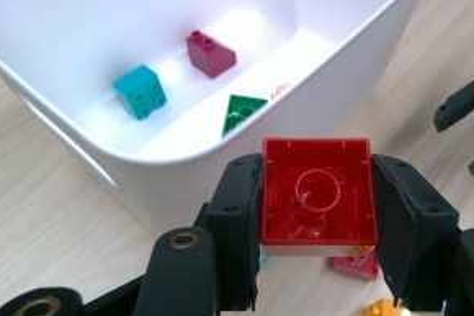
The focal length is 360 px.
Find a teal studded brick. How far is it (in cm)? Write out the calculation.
Position in the image: (139, 89)
Edges: (123, 104), (158, 80)
Size in the image = √((158 − 123)² + (104 − 80)²) = 42 px
Actual size ≈ 3.4 cm
Depth = focal length × actual size ÷ size in the image = 360 × 3.4 ÷ 42 = 29.1 cm
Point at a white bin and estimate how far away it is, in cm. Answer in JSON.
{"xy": [64, 27], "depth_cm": 23.5}
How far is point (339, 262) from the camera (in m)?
0.252
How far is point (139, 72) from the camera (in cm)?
28.9
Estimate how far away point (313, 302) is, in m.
0.246
